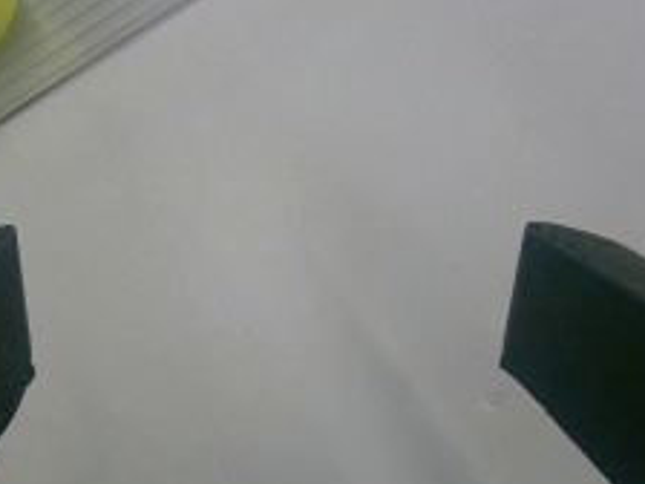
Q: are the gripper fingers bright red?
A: no, they're dark, nearly black
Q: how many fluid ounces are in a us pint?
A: there are 16 us fluid ounces in a us pint.
Q: Does pixel (539, 479) appear closer to the camera than the tray at (105, 7) in this picture?
A: Yes
Q: depth from camera for pixel (626, 64)
A: 8.3 inches
Q: Relative to the camera, is pixel (99, 7) farther off than pixel (634, 139)?
A: Yes
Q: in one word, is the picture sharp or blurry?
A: blurry
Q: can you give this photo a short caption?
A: open gripper over a mostly bare white surface
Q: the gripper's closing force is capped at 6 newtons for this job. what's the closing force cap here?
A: 6 newtons
